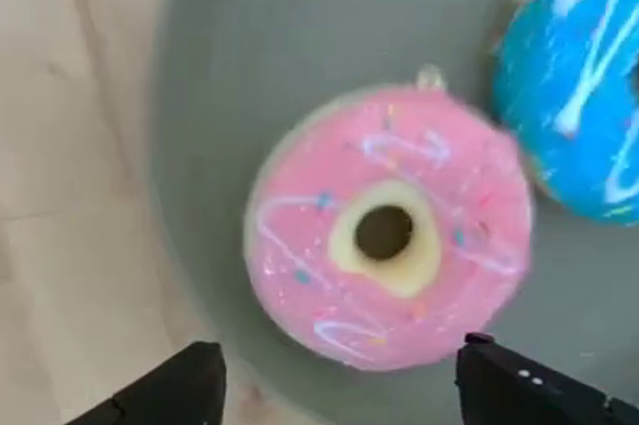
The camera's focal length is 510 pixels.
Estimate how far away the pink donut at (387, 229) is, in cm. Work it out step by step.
True span: about 7.5 cm
Edges: (305, 346), (472, 111)
Span in pixels = sqrt((472 - 305)^2 + (346 - 111)^2) = 288 px
Distance = focal length * true span / span in pixels = 510 * 7.5 / 288 = 13.3 cm
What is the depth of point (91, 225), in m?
0.165
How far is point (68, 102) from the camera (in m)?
0.156
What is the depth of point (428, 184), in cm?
12.9
